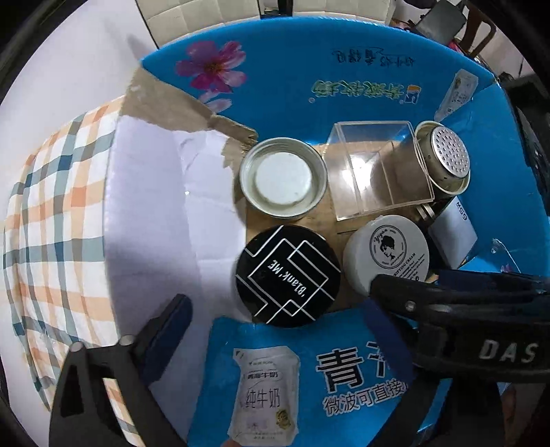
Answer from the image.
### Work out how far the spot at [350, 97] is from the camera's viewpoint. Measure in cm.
It's 13.4 cm away.

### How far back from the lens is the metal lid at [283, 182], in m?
About 0.149 m.

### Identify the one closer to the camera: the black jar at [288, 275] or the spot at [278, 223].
The black jar at [288, 275] is closer.

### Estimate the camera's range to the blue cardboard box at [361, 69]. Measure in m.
0.110 m from the camera.

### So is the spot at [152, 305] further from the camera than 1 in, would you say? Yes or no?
Yes

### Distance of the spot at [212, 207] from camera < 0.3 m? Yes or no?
Yes

